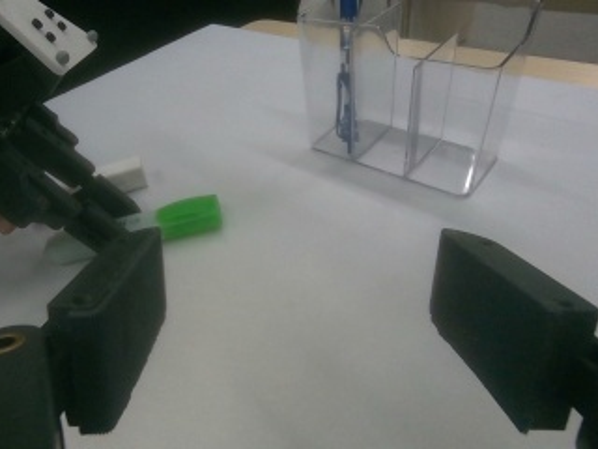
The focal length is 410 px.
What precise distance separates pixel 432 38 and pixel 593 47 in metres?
2.205

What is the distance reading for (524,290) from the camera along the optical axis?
0.250ft

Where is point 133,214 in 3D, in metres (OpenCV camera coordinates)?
(-0.114, -0.007, 0.270)

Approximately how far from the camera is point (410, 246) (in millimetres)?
247

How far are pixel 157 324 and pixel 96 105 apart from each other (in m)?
0.423

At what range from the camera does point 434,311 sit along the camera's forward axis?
0.348 ft

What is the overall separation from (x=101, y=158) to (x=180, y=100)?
11.4cm

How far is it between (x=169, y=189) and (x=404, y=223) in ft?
0.576

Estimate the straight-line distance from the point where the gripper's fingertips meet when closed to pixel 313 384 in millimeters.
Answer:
102

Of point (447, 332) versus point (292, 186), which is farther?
point (292, 186)

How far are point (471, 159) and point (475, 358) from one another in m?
0.187

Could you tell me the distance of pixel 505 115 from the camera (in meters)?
0.261

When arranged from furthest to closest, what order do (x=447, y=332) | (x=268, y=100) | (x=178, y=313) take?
(x=268, y=100) → (x=178, y=313) → (x=447, y=332)

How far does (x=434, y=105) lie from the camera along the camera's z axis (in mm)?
243

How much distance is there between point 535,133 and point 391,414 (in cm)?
24.7

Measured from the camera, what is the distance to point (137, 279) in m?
0.079

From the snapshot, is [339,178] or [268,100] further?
[268,100]

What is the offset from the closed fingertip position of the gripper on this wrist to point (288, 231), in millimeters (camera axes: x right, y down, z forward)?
(-5, -2, 152)

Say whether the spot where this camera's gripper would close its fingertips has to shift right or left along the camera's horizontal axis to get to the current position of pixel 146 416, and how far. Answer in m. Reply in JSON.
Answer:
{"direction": "left", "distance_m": 0.069}

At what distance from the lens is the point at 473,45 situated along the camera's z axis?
0.853 feet

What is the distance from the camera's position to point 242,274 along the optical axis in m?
0.241

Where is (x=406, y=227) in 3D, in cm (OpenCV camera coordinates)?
(6.6, 0.2, 25.9)

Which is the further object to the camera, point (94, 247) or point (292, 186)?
point (292, 186)

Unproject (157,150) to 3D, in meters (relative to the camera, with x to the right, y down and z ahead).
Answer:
(-0.127, -0.066, 0.354)

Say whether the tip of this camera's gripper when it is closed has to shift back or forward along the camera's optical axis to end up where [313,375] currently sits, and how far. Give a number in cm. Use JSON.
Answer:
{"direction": "forward", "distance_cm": 8.0}

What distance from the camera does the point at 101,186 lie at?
25.8 centimetres

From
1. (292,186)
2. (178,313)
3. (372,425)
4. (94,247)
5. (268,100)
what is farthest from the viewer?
(268,100)
